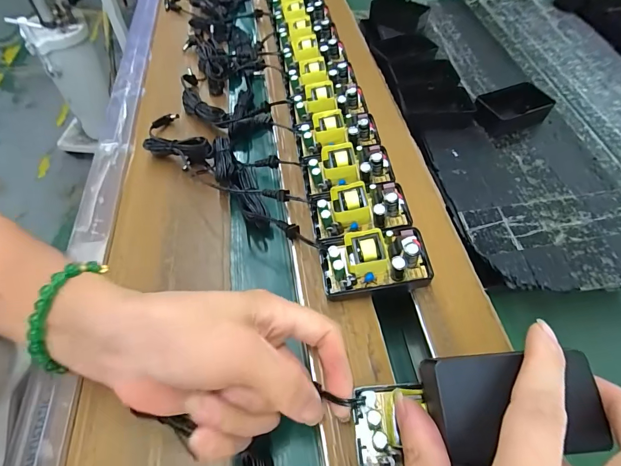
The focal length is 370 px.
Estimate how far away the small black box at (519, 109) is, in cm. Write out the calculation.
Edges: (476, 121), (552, 99)
Actual span ≈ 8.2 cm
Span in pixels = sqrt((552 - 476)^2 + (121 - 99)^2) = 79 px
Depth = focal length * actual span / span in pixels = 370 * 8.2 / 79 = 38.4 cm
